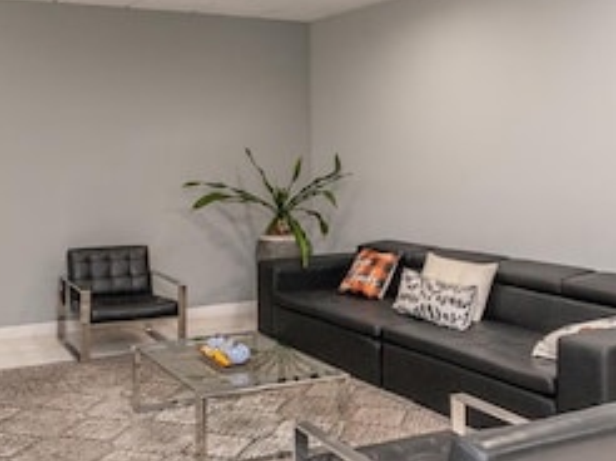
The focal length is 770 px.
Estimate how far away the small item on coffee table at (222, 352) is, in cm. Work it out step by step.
Edge pixels: (199, 352), (251, 352)
True size ~ 29.4 cm
Size in the image = 251 - 199 = 52 px
Distance = focal length * true size / size in the image = 770 * 29.4 / 52 = 435.3 cm
